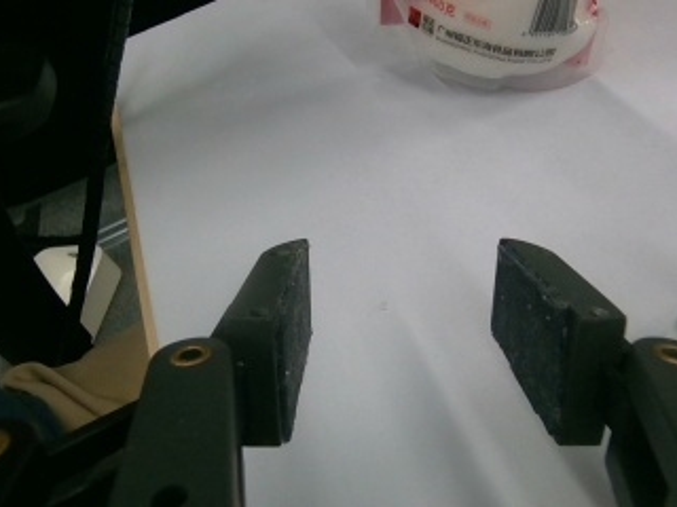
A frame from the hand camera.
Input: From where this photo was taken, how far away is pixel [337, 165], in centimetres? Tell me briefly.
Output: In this image, the depth of pixel [337, 165] is roughly 24.2 cm.
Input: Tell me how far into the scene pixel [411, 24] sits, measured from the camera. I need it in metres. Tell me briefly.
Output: Pixel [411, 24] is at a depth of 0.231 m.
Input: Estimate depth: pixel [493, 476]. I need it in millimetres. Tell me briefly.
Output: Looking through the camera, pixel [493, 476] is about 142 mm away.
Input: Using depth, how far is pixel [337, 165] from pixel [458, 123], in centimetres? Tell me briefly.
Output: A straight line from pixel [337, 165] to pixel [458, 123] would be 6.7 cm long.
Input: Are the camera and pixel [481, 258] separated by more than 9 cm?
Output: yes
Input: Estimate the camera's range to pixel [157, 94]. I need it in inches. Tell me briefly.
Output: The depth of pixel [157, 94] is 13.1 in.
